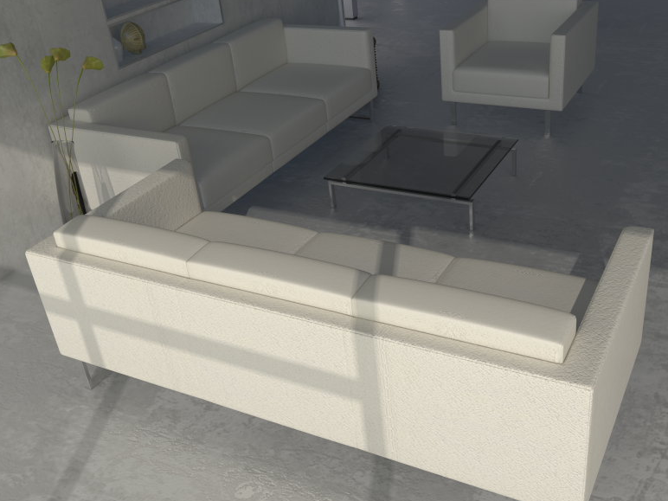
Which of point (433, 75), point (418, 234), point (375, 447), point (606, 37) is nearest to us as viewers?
point (375, 447)

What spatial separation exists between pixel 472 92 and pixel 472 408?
2989mm

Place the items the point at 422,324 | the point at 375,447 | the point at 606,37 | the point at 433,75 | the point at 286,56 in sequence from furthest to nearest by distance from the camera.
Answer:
1. the point at 606,37
2. the point at 433,75
3. the point at 286,56
4. the point at 375,447
5. the point at 422,324

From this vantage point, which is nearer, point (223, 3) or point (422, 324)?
point (422, 324)

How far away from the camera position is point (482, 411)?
193 centimetres

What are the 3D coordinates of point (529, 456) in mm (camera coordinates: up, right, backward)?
(-519, 492, -1922)

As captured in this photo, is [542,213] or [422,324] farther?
[542,213]

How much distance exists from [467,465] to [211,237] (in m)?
1.41

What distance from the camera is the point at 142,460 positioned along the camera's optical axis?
99.6 inches

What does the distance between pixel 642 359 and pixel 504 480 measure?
0.96m

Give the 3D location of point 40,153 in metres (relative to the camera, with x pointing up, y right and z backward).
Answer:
(0.47, -1.41, -3.75)

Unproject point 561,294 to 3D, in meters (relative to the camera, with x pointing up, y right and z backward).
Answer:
(-0.14, 0.72, -2.42)

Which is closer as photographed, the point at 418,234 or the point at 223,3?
the point at 418,234

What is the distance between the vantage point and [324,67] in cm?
481

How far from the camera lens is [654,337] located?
9.10 ft

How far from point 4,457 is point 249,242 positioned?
1108 millimetres

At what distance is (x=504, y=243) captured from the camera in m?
3.47

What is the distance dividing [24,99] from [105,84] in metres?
0.50

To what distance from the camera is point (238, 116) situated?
4.18 metres

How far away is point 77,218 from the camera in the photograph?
2641mm

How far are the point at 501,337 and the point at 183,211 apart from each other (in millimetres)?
1681

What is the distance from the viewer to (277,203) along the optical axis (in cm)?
407

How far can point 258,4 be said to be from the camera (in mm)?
5035
